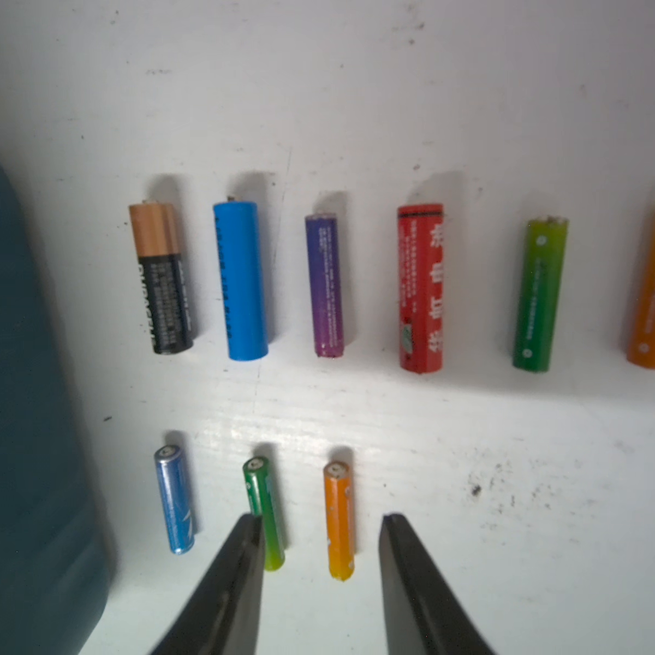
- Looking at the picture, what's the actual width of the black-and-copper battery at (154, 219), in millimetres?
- 14 mm
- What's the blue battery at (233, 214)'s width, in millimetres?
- 13 mm
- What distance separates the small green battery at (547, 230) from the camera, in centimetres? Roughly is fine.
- 10 cm
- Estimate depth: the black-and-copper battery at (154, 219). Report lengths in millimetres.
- 119 mm
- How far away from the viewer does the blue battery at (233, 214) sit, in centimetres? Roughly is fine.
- 11 cm
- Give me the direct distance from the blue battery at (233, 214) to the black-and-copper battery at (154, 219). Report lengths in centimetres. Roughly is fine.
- 3 cm
